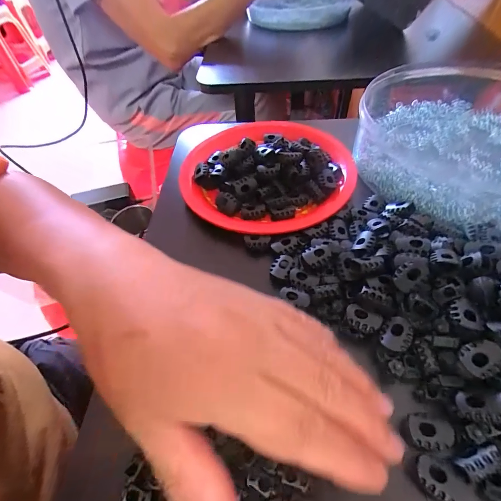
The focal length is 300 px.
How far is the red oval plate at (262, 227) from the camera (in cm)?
28.2
